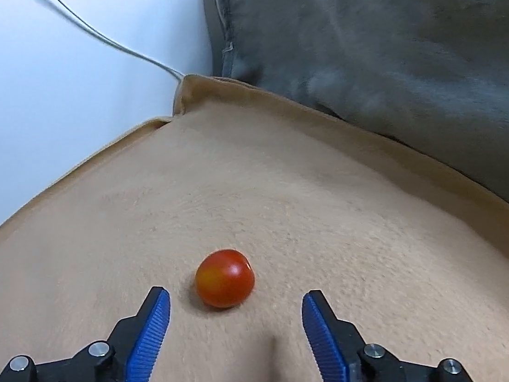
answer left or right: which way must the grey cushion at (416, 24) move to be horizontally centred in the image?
Left
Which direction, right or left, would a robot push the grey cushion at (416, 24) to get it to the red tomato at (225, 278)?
Left
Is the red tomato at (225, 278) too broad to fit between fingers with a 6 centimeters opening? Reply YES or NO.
NO
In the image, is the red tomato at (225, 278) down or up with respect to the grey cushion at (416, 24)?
Down
